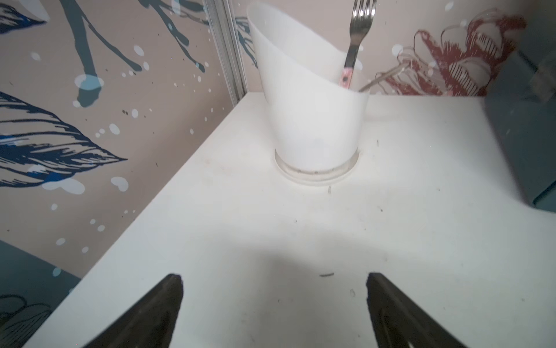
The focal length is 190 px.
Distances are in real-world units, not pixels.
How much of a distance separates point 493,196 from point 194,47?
510mm

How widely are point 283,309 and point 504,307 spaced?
171 mm

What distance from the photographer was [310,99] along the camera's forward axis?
172 millimetres

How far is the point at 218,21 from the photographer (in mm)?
423

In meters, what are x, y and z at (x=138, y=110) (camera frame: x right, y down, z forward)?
(-0.217, -0.088, 0.312)

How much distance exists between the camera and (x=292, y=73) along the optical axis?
0.521 feet

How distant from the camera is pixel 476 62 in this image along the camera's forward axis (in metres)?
0.351

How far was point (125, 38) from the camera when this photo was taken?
283mm

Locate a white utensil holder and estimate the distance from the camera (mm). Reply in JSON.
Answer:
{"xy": [310, 114], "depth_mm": 182}

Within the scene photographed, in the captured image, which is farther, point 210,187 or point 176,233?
point 210,187

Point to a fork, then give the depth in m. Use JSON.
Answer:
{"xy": [357, 33], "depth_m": 0.232}

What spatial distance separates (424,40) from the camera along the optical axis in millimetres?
358

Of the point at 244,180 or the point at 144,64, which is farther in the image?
the point at 144,64

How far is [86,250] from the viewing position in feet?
0.886

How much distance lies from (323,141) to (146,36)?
0.323m

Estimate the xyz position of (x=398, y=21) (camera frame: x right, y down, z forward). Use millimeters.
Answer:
(227, -253, 356)

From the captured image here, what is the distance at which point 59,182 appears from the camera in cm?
23.8

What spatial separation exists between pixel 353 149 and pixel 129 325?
0.764ft

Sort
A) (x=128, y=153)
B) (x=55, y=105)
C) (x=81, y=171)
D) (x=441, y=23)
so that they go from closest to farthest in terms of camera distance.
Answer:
(x=55, y=105), (x=81, y=171), (x=128, y=153), (x=441, y=23)
